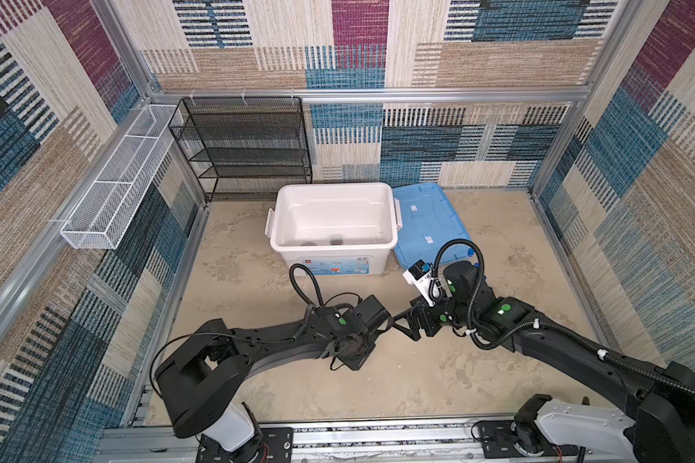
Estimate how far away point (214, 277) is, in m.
1.019
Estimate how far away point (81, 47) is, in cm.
73.6
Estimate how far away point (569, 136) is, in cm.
109.0
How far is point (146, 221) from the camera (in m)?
0.943
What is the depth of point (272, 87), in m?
0.969
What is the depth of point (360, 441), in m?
0.759
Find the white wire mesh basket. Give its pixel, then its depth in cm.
(103, 216), 71.7 cm
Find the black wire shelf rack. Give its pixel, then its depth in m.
(235, 148), 1.122 m
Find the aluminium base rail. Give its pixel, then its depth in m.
(495, 456), 0.726 m
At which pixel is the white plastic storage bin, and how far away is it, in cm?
(323, 228), 112.0 cm
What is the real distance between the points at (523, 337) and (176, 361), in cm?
51.1
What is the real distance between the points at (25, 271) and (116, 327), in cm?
29.5
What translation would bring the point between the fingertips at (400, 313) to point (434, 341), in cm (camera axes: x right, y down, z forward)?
5.7, 3.5, -9.1
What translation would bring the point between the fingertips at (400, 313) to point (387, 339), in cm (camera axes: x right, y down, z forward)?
-2.2, 9.8, 11.3
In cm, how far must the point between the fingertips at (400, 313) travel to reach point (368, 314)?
15.9
